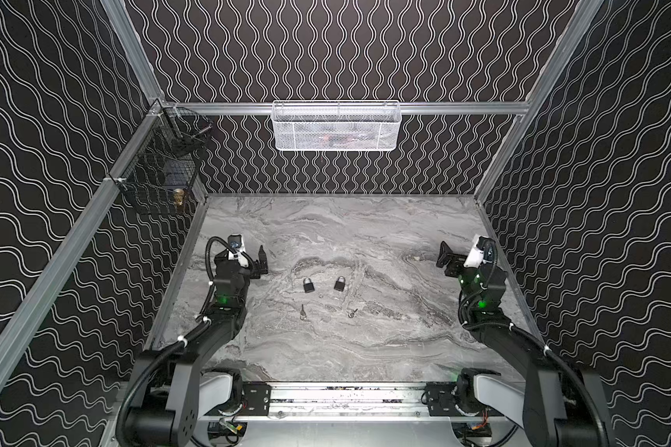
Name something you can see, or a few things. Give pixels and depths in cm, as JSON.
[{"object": "black wire basket", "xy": [162, 170], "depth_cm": 92.0}, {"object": "brass object in basket", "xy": [178, 193], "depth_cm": 82.0}]
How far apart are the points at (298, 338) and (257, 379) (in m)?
0.151
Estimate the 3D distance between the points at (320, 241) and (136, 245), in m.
0.581
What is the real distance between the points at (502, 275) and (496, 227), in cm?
57.7
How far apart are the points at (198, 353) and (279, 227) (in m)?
0.670
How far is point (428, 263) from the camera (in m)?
1.022
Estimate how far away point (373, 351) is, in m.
0.840
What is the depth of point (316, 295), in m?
0.948
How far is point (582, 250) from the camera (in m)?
0.749
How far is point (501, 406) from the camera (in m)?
0.563
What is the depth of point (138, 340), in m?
0.863
